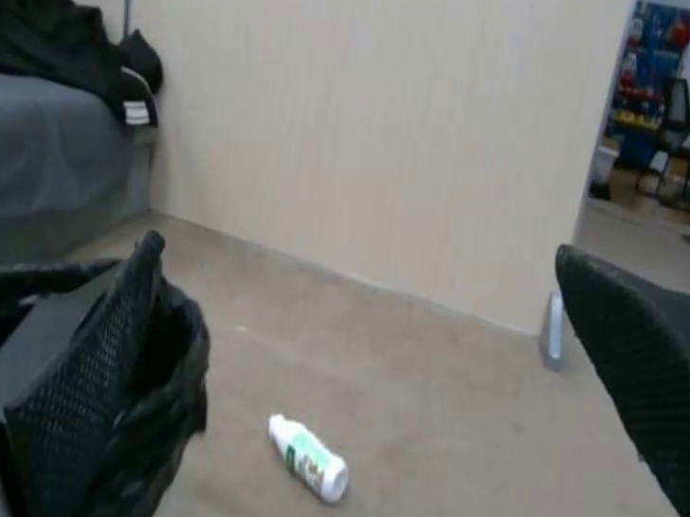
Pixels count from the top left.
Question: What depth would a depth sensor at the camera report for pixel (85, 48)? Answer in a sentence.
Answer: Seen from the camera, pixel (85, 48) lies at a depth of 121 centimetres.

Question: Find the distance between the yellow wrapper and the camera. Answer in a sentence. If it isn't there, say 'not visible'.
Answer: not visible

